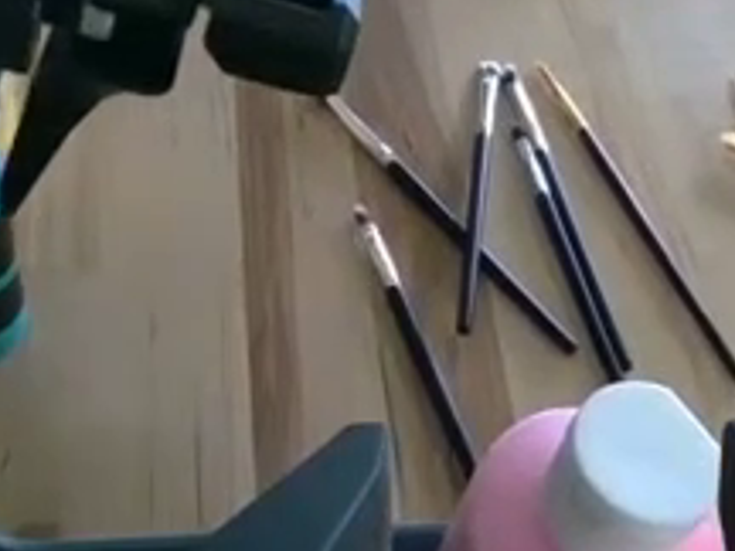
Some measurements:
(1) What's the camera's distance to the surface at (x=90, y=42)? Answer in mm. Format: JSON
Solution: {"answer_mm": 254}
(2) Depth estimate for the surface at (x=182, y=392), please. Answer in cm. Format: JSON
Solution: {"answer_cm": 36.3}
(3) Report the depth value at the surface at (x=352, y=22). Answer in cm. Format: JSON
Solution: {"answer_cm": 25.1}
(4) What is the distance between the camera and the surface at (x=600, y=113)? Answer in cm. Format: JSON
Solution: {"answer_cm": 47.1}
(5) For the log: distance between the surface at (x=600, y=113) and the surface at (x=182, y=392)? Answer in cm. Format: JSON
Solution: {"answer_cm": 22.2}
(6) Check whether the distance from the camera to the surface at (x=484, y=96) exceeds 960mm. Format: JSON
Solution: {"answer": false}
